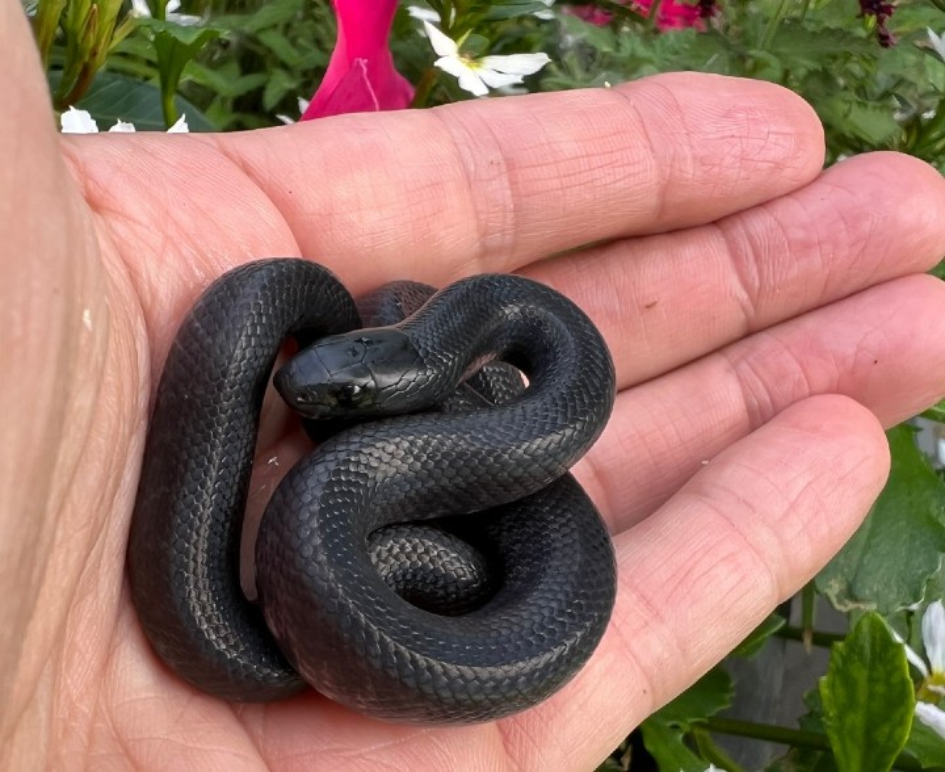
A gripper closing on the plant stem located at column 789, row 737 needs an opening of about 0.3 centimetres.
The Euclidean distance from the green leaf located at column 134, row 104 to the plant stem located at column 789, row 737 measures 15.7 centimetres.
